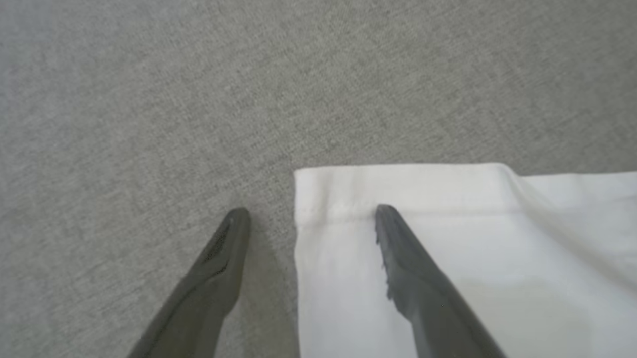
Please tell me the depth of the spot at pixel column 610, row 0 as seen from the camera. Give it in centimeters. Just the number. 12.2
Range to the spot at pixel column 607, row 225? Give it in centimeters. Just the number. 10.1
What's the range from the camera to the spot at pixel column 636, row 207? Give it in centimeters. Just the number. 10.2
